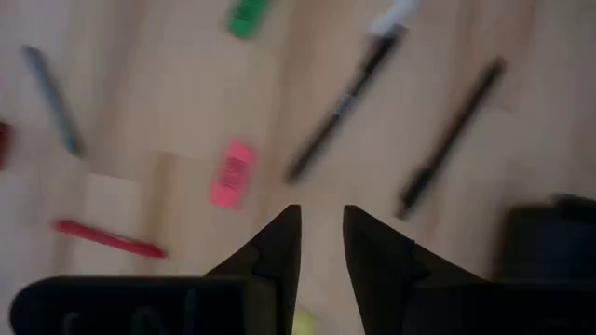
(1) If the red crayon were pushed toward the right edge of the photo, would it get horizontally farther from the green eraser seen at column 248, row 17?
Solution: no
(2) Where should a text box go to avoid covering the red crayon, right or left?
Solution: right
